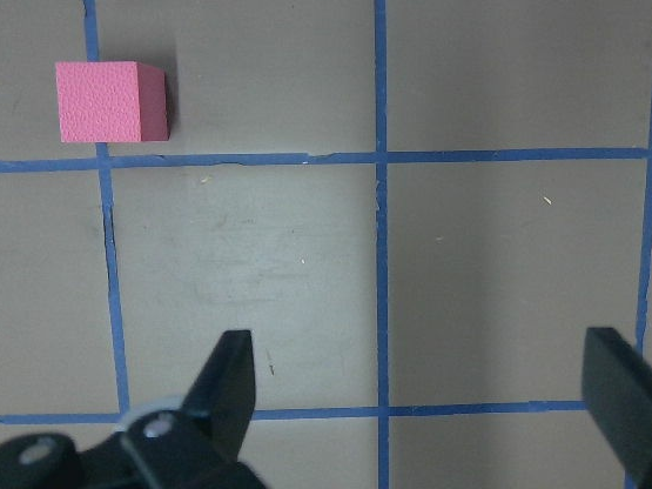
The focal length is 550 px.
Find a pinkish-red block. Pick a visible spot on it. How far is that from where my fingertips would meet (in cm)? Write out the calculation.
Where the fingertips would meet: at (418, 338), depth ≈ 15.9 cm
Pinkish-red block: at (112, 102), depth ≈ 40.8 cm
Forward = object depth − fingertip depth = 40.8 − 15.9 = 24.9 cm
Right of the fingertips ≈ -20.9 cm
Down from the fingertips ≈ -11.4 cm
Straight-line distance = √(forward² + right² + down²) = √(24.9² + (-20.9)² + (-11.4)²) = 34.4 cm
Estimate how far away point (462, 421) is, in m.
0.521
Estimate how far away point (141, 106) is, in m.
0.415
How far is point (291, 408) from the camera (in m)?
0.514
